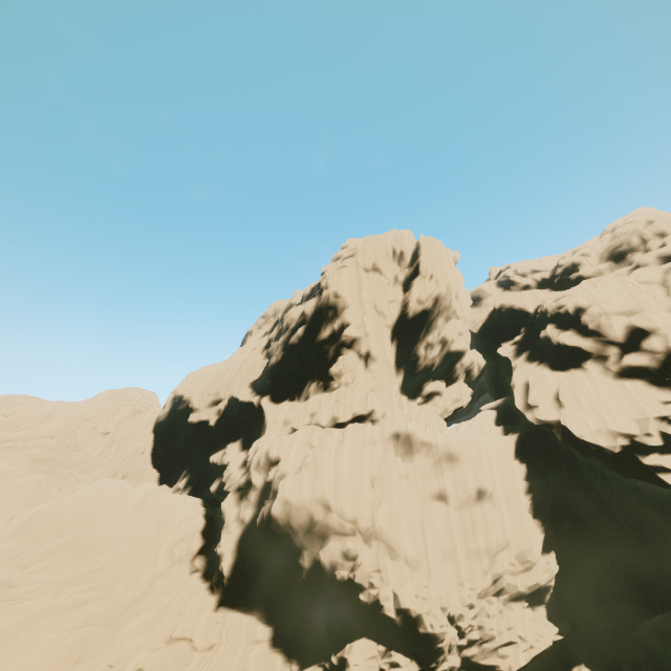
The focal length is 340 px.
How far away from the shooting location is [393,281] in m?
35.7

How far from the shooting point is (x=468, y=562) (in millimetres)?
21344

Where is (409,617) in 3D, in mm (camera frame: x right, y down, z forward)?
(4172, 15890, 18938)

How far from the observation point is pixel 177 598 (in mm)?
24500

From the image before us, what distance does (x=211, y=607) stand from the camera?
23.2 meters

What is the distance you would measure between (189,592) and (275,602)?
667 cm

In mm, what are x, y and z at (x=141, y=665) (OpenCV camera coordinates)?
(-11385, 19303, 19641)

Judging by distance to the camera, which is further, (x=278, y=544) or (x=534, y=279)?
(x=534, y=279)

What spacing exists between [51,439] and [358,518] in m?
38.7

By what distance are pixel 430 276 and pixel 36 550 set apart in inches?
1547

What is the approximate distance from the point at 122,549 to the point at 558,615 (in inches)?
1212

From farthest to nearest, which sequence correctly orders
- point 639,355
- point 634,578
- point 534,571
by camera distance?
point 639,355, point 534,571, point 634,578

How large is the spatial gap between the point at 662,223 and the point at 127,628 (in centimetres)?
5804

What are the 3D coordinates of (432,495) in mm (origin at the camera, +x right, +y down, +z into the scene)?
(6834, 11266, 23641)

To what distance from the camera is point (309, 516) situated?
21.9 metres

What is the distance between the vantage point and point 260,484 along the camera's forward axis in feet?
84.4

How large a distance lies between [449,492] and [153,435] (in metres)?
39.4

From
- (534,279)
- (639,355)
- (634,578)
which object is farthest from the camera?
(534,279)

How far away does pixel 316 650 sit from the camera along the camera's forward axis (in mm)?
21562

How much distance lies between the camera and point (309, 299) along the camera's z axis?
35.0m

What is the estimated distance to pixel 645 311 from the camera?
1049 inches

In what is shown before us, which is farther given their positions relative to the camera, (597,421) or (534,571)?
(597,421)
